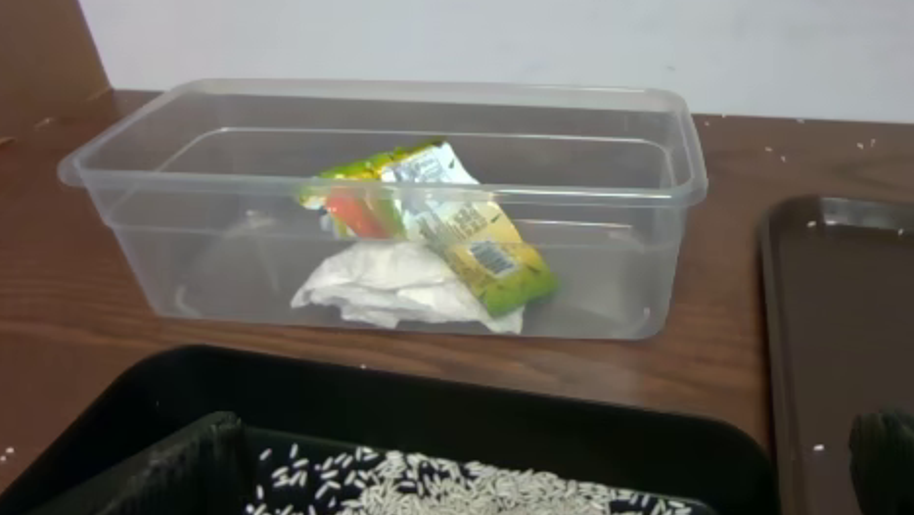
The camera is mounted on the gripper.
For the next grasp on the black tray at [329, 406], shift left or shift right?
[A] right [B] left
[B] left
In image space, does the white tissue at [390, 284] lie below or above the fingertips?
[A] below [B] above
[B] above
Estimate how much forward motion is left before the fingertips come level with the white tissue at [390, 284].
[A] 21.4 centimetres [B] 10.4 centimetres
[A] 21.4 centimetres
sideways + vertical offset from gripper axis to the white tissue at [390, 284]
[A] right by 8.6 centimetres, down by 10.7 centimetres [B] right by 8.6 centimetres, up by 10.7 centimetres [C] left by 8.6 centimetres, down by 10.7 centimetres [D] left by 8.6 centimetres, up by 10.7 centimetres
[C] left by 8.6 centimetres, down by 10.7 centimetres
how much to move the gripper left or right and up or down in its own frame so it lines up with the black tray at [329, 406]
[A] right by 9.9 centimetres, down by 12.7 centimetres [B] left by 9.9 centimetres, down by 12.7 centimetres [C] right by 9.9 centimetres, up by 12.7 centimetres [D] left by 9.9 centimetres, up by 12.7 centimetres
[B] left by 9.9 centimetres, down by 12.7 centimetres
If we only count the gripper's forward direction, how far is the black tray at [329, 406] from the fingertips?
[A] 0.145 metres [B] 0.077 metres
[A] 0.145 metres
